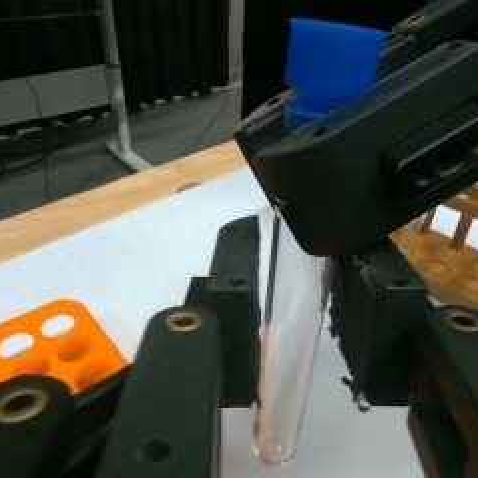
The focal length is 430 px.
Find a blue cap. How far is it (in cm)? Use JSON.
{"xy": [335, 48], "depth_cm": 7.7}
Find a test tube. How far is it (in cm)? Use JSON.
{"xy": [299, 271], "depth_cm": 8.5}
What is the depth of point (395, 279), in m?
0.072
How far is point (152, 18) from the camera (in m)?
2.134
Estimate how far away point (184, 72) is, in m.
2.415
